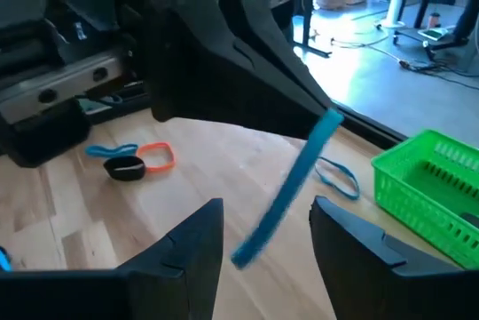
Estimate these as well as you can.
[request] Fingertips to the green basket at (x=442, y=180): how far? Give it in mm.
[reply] 328
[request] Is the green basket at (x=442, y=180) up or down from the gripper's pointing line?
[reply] down
